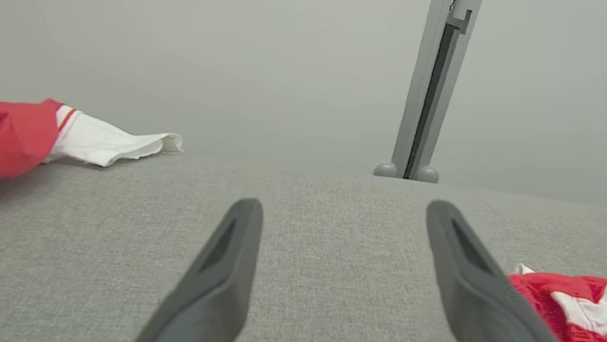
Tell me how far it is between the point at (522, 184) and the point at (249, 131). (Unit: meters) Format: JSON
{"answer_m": 0.492}
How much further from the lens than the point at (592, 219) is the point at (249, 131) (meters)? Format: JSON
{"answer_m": 0.318}
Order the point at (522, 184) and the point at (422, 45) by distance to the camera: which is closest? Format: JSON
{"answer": "point at (422, 45)"}
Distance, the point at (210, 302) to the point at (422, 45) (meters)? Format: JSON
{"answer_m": 0.642}
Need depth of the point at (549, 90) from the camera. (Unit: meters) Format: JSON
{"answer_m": 0.673}
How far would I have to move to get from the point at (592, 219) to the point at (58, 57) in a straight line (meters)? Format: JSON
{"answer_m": 0.726}
